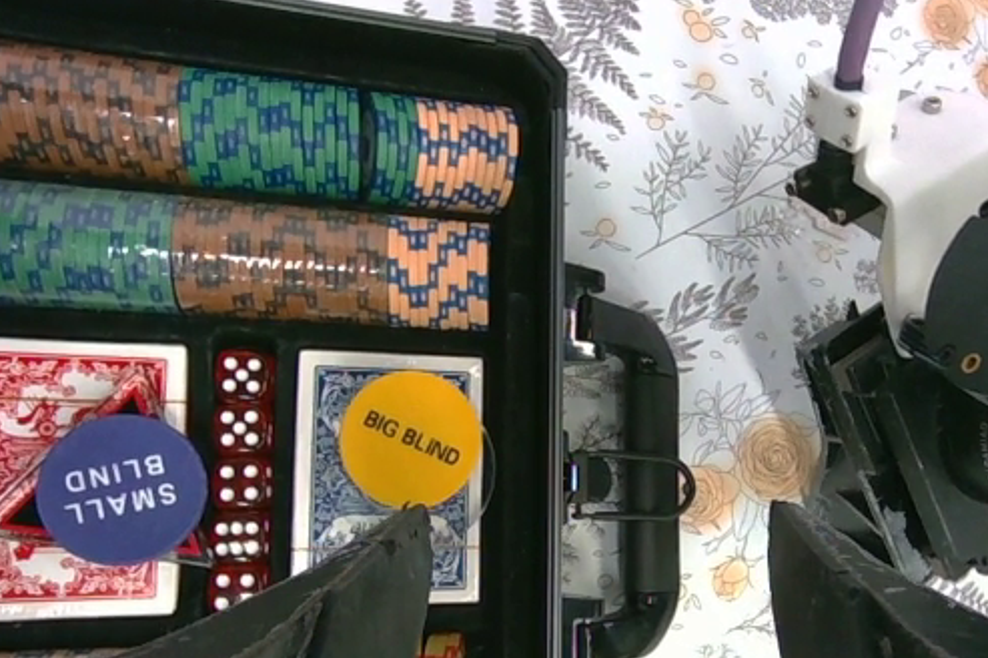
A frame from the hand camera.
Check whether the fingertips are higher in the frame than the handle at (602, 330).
No.
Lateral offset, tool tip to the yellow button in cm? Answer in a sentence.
Laterally, the yellow button lies away from the gripper tips by 6.6 centimeters to the left.
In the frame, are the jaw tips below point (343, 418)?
Yes.
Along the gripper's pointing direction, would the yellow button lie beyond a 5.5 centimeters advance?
Yes
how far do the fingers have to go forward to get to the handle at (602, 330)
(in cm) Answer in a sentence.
The along-axis distance from the fingertips to the handle works out to 13.6 centimeters.
